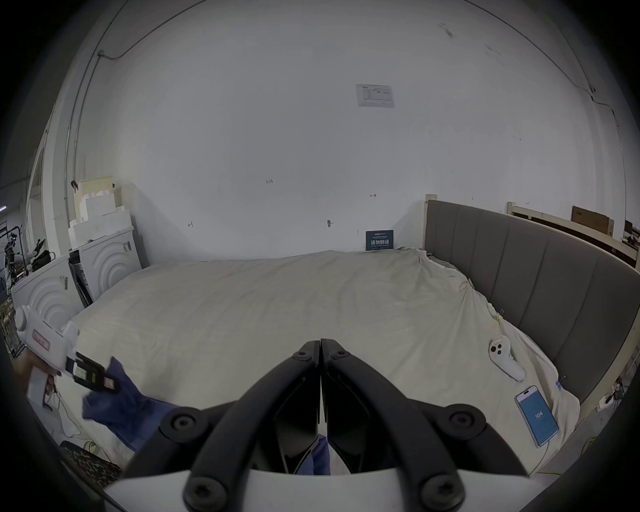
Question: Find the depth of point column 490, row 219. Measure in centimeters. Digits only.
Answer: 49.1

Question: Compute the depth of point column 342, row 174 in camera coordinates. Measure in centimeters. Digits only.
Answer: 107.3

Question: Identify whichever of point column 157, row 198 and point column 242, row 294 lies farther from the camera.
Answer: point column 157, row 198

